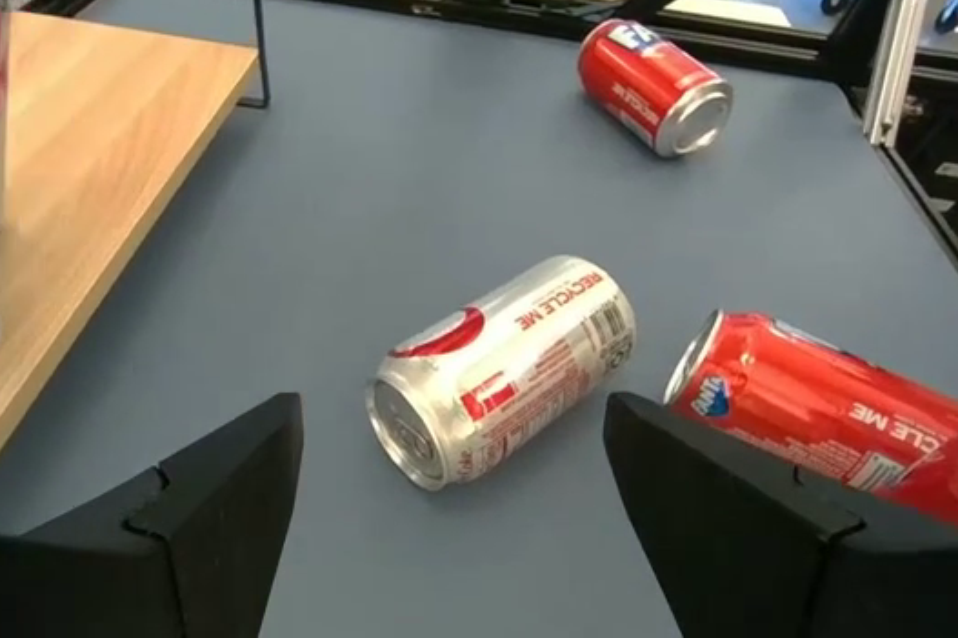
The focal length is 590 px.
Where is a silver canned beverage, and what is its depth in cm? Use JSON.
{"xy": [480, 380], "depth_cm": 22.9}
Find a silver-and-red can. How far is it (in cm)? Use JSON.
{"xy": [668, 95], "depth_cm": 42.1}
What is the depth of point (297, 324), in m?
0.316
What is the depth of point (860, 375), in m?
0.244
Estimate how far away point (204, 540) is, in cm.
6.6
